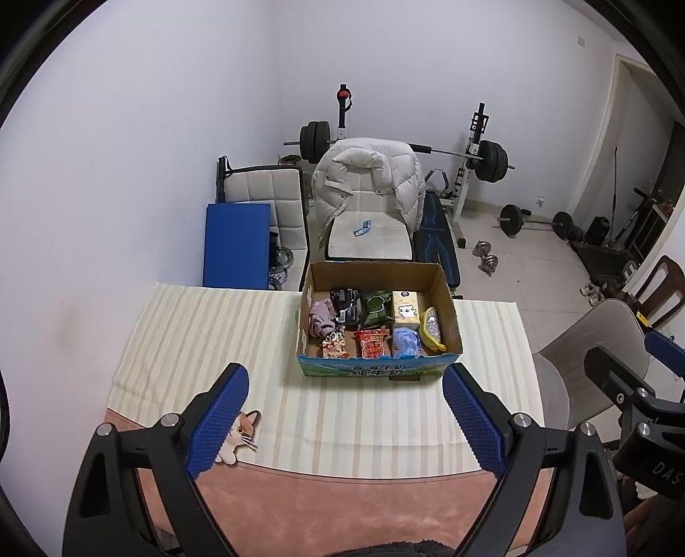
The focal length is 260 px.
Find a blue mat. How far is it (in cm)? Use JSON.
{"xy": [238, 244], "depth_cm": 99.8}
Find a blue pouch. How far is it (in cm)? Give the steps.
Location: (405, 343)
Edge pixels: (391, 342), (420, 342)
Size in the image = 420 − 391 = 29 px
Real size ≈ 6.5 cm
Depth = focal length × real size ÷ size in the image = 260 × 6.5 ÷ 29 = 58.3 cm
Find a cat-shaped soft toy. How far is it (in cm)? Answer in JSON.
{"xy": [240, 433], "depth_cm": 45.8}
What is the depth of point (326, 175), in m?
1.23
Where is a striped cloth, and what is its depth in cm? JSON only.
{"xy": [206, 334], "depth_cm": 60.6}
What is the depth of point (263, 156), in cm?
141.0
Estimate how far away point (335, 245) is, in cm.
121.8
